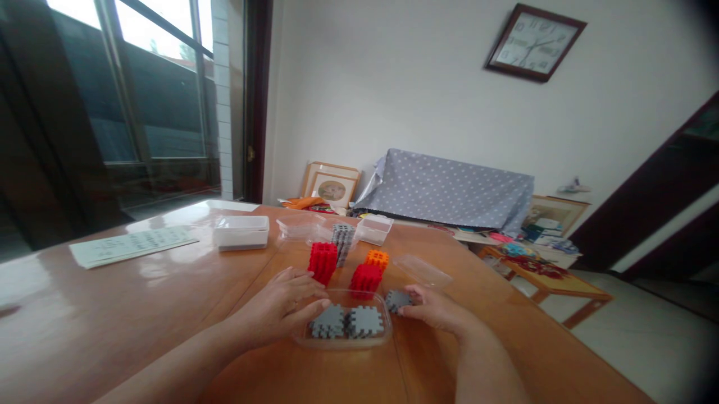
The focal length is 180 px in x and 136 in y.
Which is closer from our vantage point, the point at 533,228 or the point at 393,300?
the point at 393,300

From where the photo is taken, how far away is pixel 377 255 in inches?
18.39

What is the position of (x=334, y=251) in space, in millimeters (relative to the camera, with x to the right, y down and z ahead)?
(-58, 124, 381)

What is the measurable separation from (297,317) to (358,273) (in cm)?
16.7

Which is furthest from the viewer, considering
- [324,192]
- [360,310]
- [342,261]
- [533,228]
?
[533,228]

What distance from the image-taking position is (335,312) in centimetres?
33.2

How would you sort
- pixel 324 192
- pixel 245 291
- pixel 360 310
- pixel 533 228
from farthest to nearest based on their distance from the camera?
1. pixel 533 228
2. pixel 324 192
3. pixel 245 291
4. pixel 360 310

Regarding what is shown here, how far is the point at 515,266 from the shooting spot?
130.7 centimetres

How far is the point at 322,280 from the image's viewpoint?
39.3cm

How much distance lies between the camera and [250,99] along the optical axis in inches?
46.47

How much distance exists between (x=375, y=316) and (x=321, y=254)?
0.588 ft

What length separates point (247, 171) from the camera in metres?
1.402

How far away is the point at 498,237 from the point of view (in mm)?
1722

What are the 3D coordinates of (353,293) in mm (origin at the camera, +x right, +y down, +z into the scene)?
(-18, 256, 401)

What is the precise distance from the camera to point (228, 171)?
1427 mm

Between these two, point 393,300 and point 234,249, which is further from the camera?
point 234,249

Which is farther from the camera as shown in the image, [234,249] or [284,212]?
[284,212]

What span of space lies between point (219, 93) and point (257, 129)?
0.322 meters

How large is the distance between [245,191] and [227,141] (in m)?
0.501

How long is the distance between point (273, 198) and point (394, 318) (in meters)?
1.836

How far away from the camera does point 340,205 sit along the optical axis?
162.0 centimetres

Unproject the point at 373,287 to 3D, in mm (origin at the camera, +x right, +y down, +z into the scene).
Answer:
(26, 237, 395)

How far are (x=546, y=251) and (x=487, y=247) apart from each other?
2.233ft
